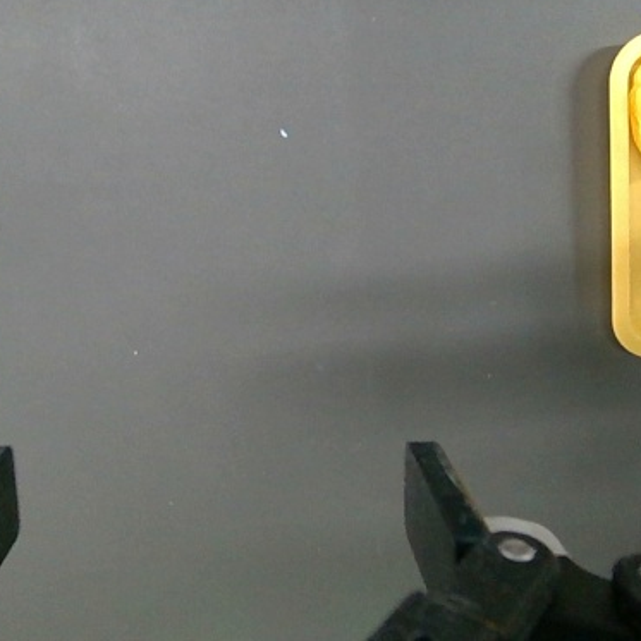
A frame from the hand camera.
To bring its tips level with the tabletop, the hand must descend 40.0 cm.
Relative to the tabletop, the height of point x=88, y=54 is 0.0 cm.
